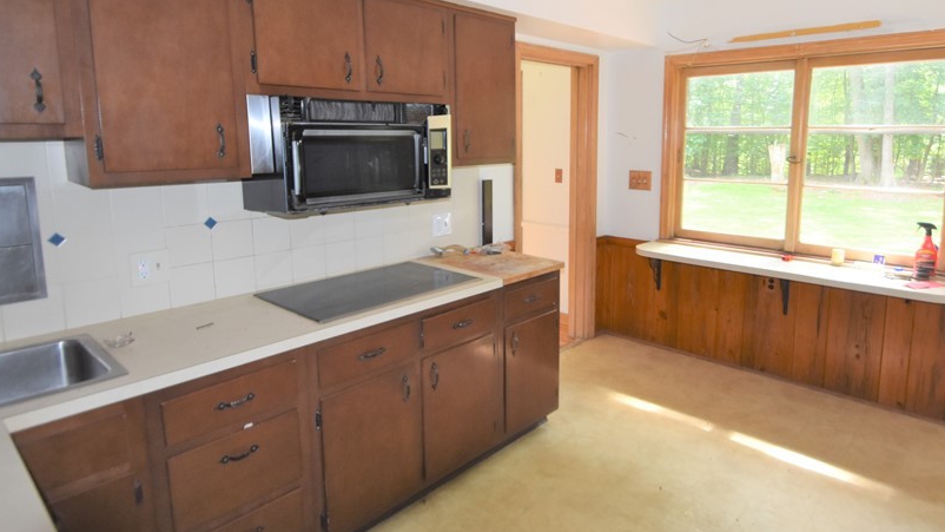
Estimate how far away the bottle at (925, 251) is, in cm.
275.4
